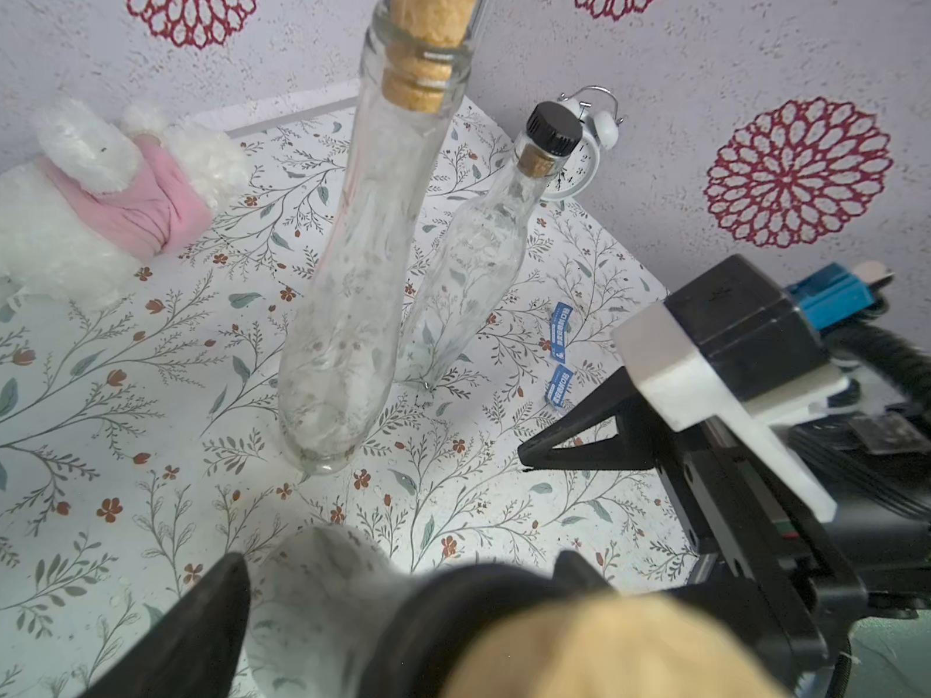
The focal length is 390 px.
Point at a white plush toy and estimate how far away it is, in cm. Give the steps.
Location: (77, 215)
Edges: (53, 297), (64, 98)
Size in pixels = √((64 - 53)² + (297 - 98)²) = 199 px
Real size ≈ 14.5 cm
Distance from the camera = focal length × real size / size in pixels = 390 × 14.5 / 199 = 28.4 cm
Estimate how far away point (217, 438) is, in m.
0.340
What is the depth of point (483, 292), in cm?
28.8
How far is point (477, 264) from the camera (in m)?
0.271
